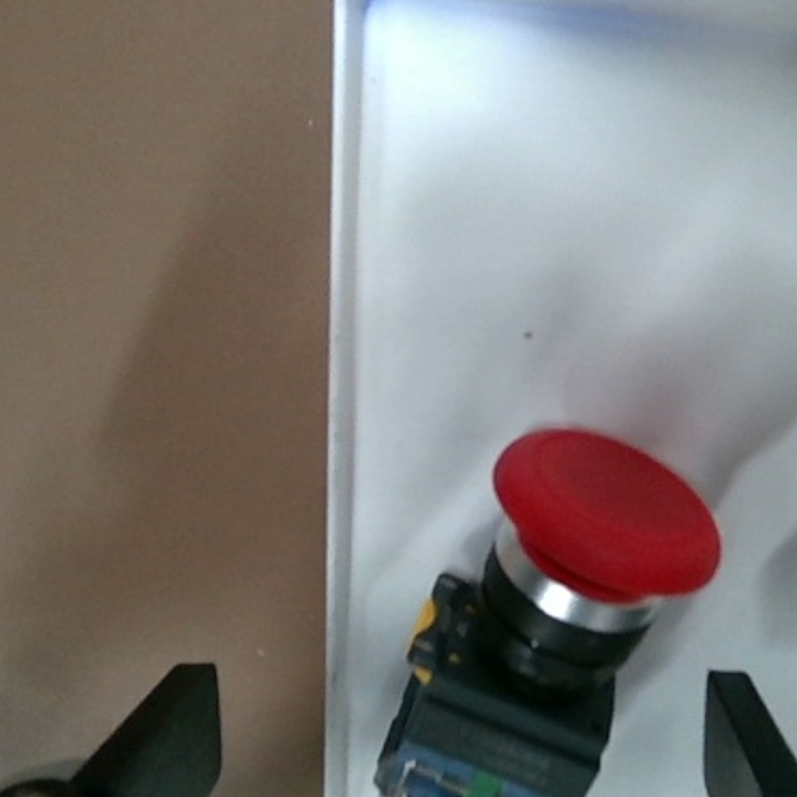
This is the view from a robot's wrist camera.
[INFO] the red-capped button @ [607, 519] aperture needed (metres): 0.046
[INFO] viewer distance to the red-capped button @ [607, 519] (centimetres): 15.3
